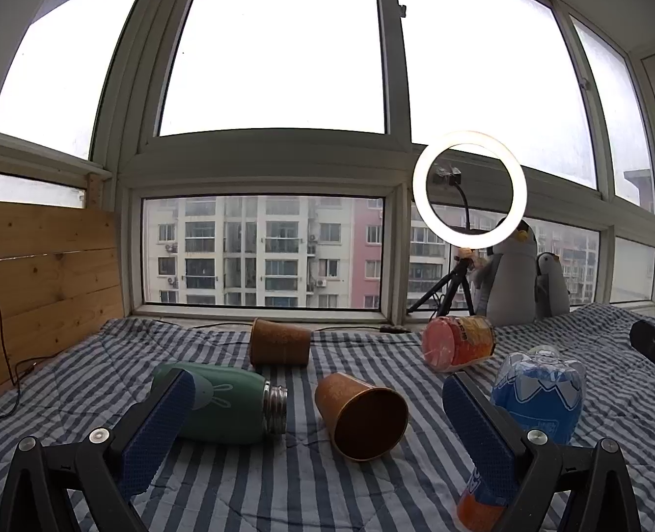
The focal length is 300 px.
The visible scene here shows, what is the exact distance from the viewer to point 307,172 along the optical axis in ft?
2.167

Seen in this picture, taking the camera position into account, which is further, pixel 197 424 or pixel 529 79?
pixel 529 79

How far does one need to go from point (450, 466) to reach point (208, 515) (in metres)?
0.202

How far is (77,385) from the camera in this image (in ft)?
0.882

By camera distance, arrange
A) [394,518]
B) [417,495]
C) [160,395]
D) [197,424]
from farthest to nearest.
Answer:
[197,424], [417,495], [394,518], [160,395]

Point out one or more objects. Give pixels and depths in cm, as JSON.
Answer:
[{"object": "green bottle", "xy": [225, 406], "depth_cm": 22.1}, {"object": "brown cup", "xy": [362, 421], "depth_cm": 26.1}, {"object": "striped blanket", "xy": [269, 512], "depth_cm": 15.7}]

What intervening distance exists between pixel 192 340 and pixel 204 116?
1.781 ft

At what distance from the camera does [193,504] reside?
0.151 meters

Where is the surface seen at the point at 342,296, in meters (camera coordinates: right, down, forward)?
(0.039, 0.078, 0.764)

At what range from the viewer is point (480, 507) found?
0.427ft

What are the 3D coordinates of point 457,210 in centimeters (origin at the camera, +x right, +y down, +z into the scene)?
(31.0, -13.5, 66.8)

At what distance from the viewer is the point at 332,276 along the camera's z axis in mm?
756

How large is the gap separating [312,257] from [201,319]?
1.030ft

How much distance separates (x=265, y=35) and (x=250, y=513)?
95.2 centimetres

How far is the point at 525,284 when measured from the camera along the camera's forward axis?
64.5cm

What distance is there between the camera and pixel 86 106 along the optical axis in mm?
488

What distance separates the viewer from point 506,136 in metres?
0.752
